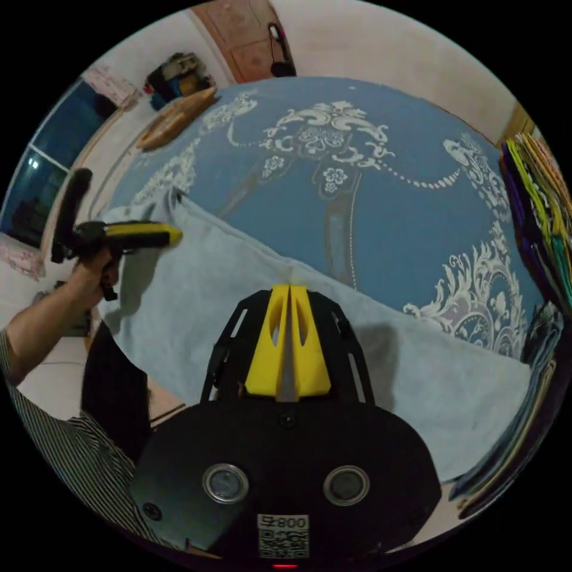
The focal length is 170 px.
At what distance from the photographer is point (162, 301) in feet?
0.887

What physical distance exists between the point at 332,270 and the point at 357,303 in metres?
0.064

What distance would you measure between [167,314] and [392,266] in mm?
401

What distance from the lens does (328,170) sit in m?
0.285

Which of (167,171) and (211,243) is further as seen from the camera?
(167,171)

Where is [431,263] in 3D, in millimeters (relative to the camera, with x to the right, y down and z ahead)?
(236, -48, 219)

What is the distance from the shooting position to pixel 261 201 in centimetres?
30.6

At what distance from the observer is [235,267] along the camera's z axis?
0.850 ft

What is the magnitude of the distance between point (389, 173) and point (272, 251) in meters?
0.292

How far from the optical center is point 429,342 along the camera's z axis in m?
0.203

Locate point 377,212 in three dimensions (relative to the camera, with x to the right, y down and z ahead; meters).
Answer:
(0.154, -0.140, 0.251)

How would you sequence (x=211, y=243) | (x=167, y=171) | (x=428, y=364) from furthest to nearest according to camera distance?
(x=167, y=171) → (x=211, y=243) → (x=428, y=364)

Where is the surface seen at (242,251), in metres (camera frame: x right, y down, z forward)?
(-0.078, -0.068, 0.267)

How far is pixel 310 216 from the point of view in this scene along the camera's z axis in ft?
0.907

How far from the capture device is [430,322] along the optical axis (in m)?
0.207

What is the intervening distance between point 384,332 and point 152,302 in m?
0.423

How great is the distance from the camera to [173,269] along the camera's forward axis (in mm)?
275

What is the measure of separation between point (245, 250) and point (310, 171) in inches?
8.50

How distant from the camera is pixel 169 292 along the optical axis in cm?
27.0

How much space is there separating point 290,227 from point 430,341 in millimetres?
301

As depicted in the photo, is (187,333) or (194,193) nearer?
(187,333)

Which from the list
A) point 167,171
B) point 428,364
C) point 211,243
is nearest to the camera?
point 428,364
